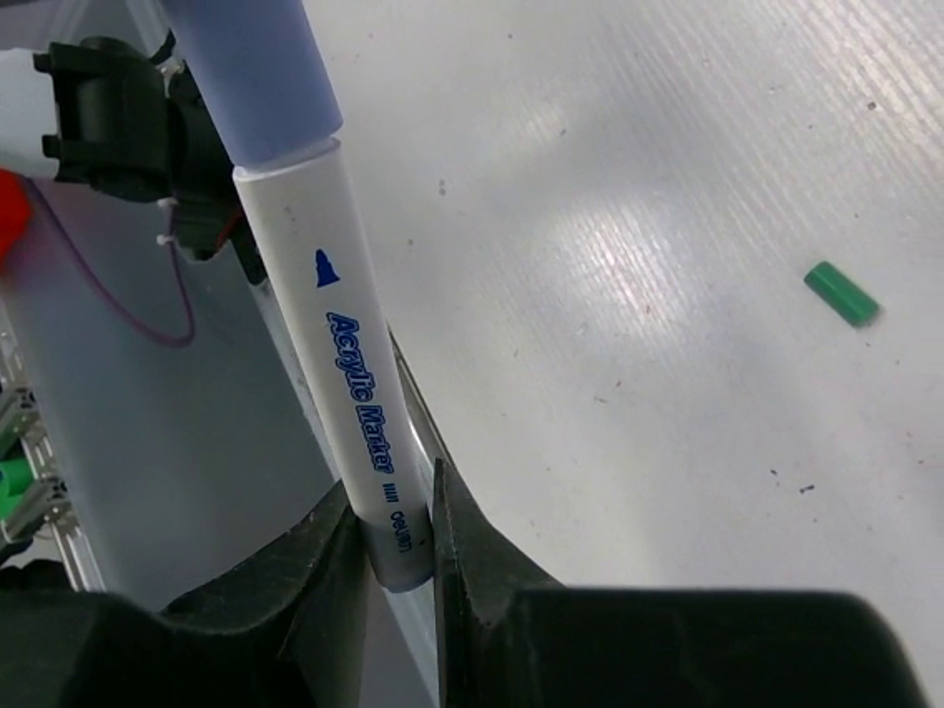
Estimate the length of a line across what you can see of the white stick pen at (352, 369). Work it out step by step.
Actual size ≈ 1.3 cm
Edge pixels: (308, 383), (393, 357)
Size in pixels = √((393 − 308)² + (383 − 357)²) = 89 px
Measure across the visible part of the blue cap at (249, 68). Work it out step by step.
Actual size ≈ 1.4 cm
Edge pixels: (200, 87), (314, 44)
Size in pixels = √((314 − 200)² + (87 − 44)²) = 122 px
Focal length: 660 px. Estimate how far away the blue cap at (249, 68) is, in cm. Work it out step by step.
Depth = focal length × actual size / size in pixels = 660 × 1.4 / 122 = 7.6 cm
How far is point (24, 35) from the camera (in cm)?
65.1
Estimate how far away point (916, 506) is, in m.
0.28
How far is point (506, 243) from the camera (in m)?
0.39
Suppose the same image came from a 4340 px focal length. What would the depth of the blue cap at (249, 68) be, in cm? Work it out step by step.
Depth = focal length × actual size / size in pixels = 4340 × 1.4 / 122 = 49.8 cm
